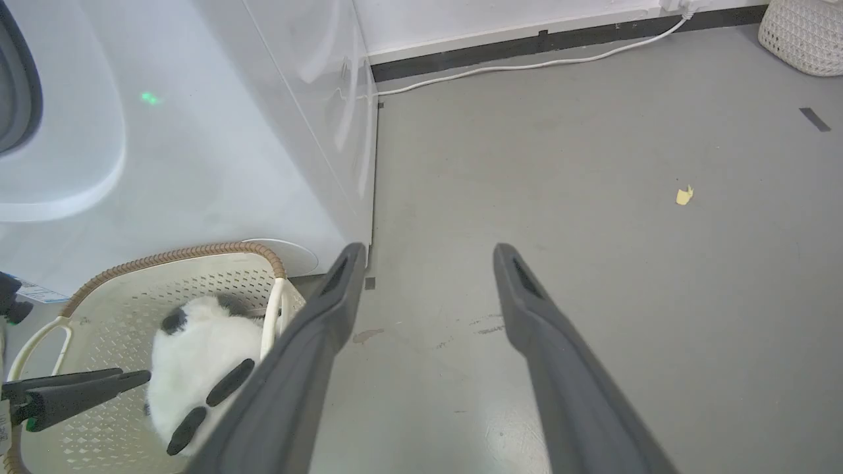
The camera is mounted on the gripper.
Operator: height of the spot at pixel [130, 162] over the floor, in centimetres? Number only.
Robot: 28.4
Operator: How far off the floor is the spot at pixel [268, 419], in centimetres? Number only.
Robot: 38.5
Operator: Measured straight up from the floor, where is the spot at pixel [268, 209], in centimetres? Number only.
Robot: 19.8
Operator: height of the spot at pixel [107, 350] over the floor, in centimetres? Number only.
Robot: 9.2
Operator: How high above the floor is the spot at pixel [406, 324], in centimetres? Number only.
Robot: 0.0
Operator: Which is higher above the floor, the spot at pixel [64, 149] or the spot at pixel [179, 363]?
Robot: spot at pixel [64, 149]
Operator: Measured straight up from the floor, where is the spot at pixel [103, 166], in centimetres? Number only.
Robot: 27.6
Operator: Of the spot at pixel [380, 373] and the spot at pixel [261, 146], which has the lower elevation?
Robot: spot at pixel [380, 373]
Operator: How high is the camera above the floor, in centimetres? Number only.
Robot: 44.4
